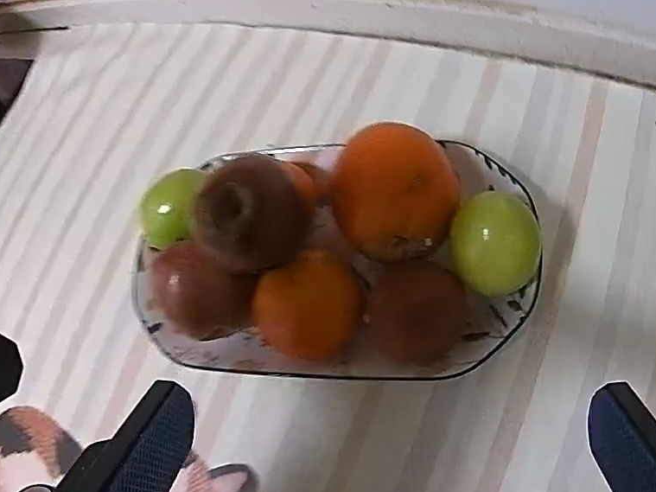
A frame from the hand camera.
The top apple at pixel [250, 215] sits 26.5 centimeters from the camera.
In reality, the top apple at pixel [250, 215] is 6.4 centimeters wide.
